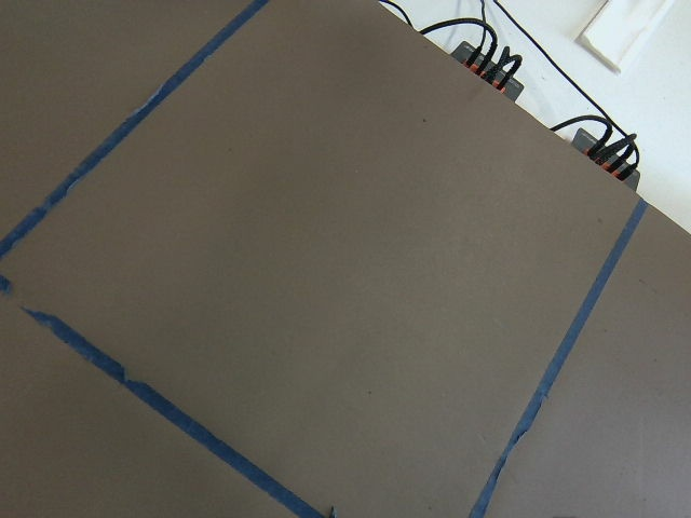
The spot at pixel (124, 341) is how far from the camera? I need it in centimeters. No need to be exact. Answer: The depth is 36 centimeters.
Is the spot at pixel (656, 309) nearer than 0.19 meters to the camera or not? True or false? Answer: false
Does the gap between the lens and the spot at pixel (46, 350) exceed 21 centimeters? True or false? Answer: true
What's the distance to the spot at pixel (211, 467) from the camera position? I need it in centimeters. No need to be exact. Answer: Estimated at 34 centimeters.
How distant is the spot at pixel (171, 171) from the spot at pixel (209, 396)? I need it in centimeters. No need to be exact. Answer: Looks like 18 centimeters.
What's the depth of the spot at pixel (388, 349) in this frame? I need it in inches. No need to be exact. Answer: I'd estimate 15 inches.
